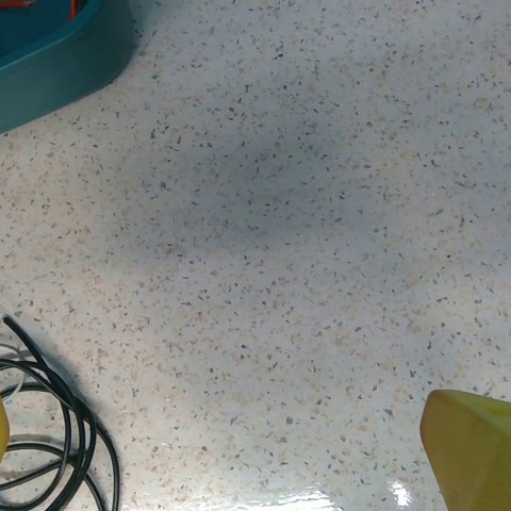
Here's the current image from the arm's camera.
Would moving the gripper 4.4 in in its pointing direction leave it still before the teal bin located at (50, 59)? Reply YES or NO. YES
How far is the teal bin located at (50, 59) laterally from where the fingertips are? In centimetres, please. 7.5 cm to the left, more or less.
